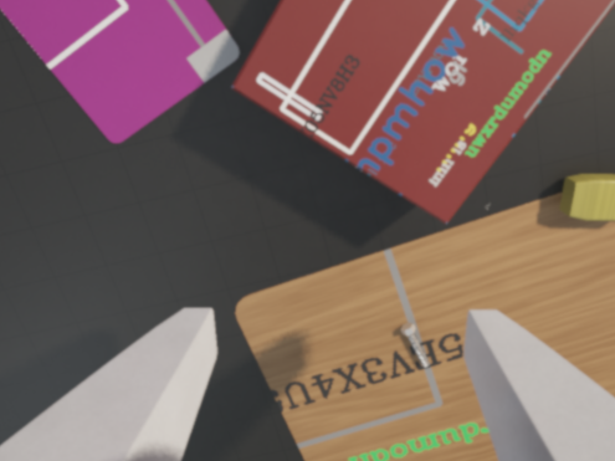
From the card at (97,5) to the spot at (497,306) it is 174 millimetres.
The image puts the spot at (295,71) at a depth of 130 millimetres.
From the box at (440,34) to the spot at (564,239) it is 96 millimetres.
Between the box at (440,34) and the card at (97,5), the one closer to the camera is the box.
